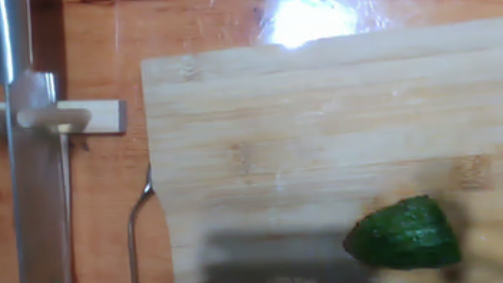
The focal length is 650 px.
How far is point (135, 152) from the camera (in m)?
0.401
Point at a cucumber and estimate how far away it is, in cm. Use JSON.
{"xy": [400, 240], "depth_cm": 33.1}
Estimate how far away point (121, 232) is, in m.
0.403
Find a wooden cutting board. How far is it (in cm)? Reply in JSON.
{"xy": [470, 114], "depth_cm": 35.6}
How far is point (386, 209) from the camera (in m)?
0.348
